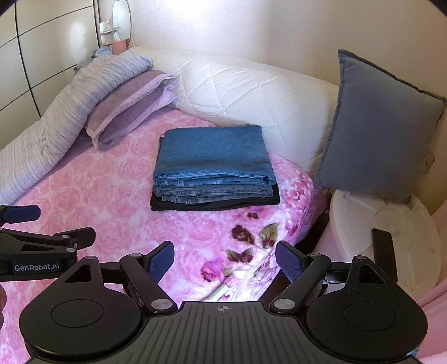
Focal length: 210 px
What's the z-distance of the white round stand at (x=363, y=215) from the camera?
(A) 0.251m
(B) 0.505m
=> (B)
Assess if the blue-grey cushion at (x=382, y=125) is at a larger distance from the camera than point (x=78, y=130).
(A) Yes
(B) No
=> (B)
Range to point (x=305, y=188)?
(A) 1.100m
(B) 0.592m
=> (B)
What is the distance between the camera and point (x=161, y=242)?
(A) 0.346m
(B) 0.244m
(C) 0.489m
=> (C)
